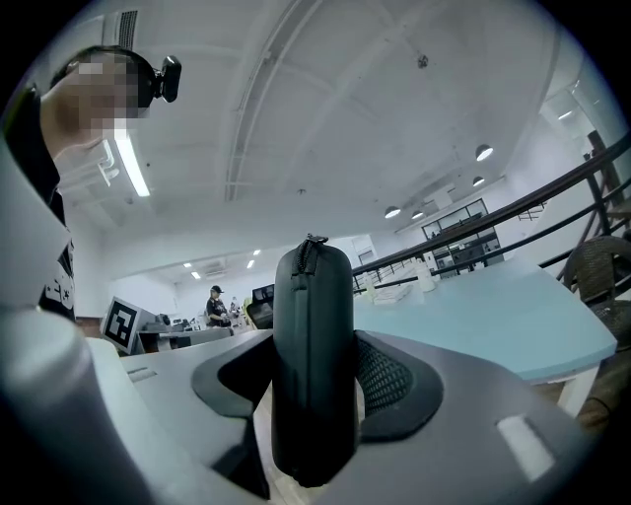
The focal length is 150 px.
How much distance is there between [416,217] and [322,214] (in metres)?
4.91

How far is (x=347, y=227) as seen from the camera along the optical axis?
5.05 metres

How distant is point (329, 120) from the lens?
87.46 inches

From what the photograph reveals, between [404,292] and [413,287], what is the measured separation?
0.14m

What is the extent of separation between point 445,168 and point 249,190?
21.433 ft

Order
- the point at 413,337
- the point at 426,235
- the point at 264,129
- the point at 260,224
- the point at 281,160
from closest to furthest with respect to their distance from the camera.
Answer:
the point at 413,337 → the point at 264,129 → the point at 281,160 → the point at 260,224 → the point at 426,235

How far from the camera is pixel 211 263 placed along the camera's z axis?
630.7cm

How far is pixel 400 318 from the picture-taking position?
59.2 centimetres

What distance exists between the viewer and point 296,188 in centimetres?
382.1

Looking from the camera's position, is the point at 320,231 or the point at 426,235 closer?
the point at 320,231

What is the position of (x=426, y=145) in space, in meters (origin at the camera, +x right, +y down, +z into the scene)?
(3.080, -3.034, 3.039)

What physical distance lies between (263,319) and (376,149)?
4233mm

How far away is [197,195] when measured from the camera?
107.10 inches

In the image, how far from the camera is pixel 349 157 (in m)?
3.25

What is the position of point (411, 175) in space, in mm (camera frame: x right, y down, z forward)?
(3272, -2710, 4237)

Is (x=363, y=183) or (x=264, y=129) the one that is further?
(x=363, y=183)

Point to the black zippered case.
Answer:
(314,335)

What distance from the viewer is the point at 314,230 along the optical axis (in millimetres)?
4366
